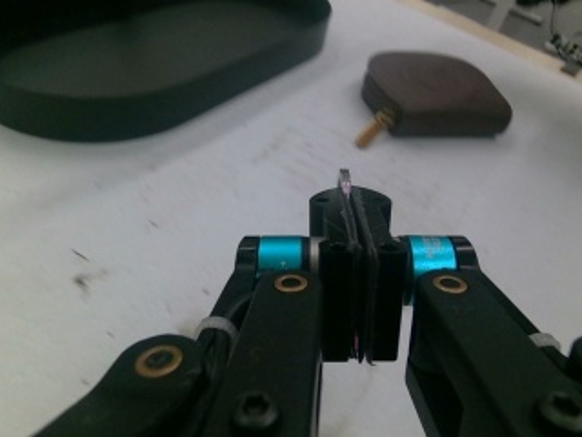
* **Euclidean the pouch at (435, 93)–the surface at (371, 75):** 4.8 cm
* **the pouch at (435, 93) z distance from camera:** 28.1 cm
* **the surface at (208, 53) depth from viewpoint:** 31.7 cm
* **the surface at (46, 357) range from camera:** 14.8 cm
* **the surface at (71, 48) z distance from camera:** 29.0 cm
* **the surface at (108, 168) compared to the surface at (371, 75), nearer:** The surface at (108, 168)
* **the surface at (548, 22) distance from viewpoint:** 265.1 cm
